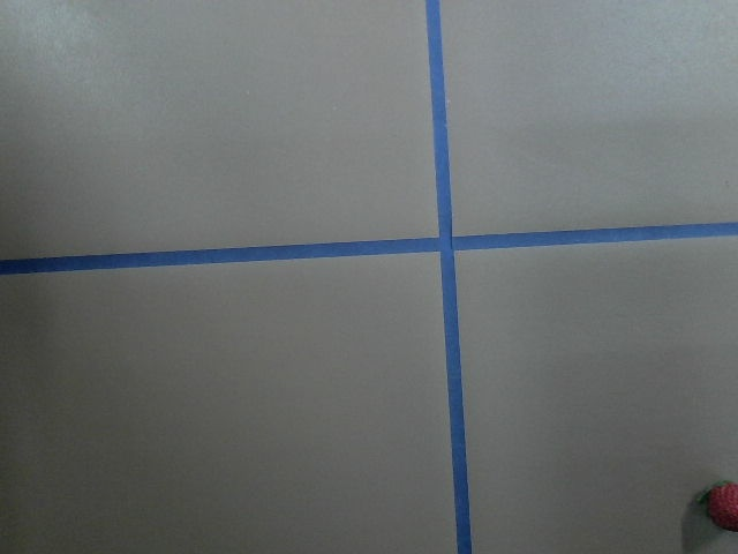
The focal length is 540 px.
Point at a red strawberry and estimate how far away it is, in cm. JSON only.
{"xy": [721, 499], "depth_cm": 35.8}
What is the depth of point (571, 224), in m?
0.381
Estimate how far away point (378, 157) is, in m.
0.381
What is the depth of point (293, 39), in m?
0.382
